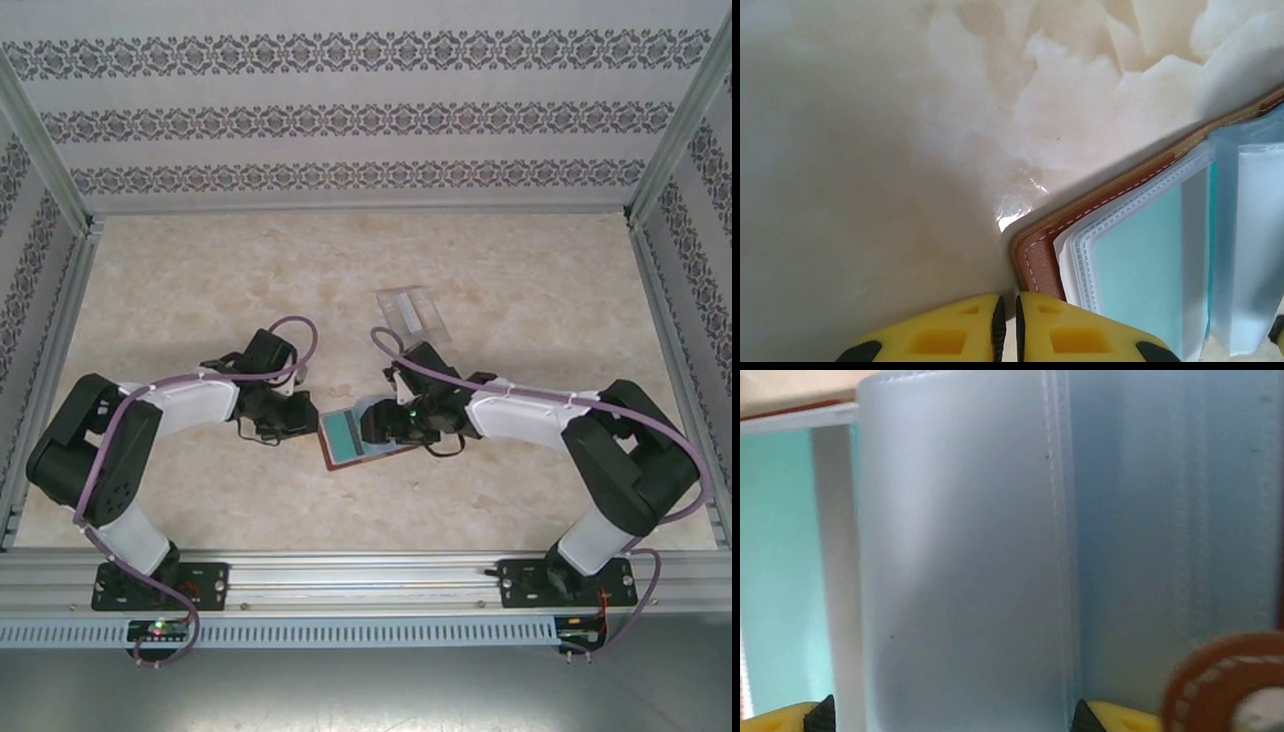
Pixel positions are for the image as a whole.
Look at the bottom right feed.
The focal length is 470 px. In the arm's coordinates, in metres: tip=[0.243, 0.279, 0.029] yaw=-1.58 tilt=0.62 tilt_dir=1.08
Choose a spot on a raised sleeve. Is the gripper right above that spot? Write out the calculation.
Raised sleeve: at (968, 580)
Going straight down, the gripper lands at: (953, 724)
Gap right in the image ≈ 0.004 m
Gap up in the image ≈ 0.031 m
Image right, in the arm's axes = (cos(yaw), sin(yaw)) = (cos(-1.58), sin(-1.58)) = (-0.009, -1.000)
Image up, in the arm's axes = (-sin(yaw), cos(yaw)) = (1.000, -0.009)
Move = gap right · image right + gap up · image up = 0.004 · (-0.009, -1.000) + 0.031 · (1.000, -0.009) = (0.031, -0.004) m
New position = tip + move = (0.243, 0.279) + (0.031, -0.004) = (0.274, 0.275) m
Length of the move = √(0.031² + (-0.004)²) = 0.031 m
Lined up (within 0.02 m)? 0.031 ≥ 0.02, so no
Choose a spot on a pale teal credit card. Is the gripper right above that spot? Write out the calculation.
Pale teal credit card: at (773, 568)
Going straight down, the gripper lands at: (953, 724)
Gap right in the image ≈ -0.066 m
Gap up in the image ≈ 0.023 m
Image right, in the arm's axes = (cos(yaw), sin(yaw)) = (cos(-1.58), sin(-1.58)) = (-0.009, -1.000)
Image up, in the arm's axes = (-sin(yaw), cos(yaw)) = (1.000, -0.009)
Move = gap right · image right + gap up · image up = -0.066 · (-0.009, -1.000) + 0.023 · (1.000, -0.009) = (0.024, 0.066) m
New position = tip + move = (0.243, 0.279) + (0.024, 0.066) = (0.267, 0.345) m
Length of the move = √(0.024² + 0.066²) = 0.070 m
Lined up (within 0.02 m)? 0.070 ≥ 0.02, so no
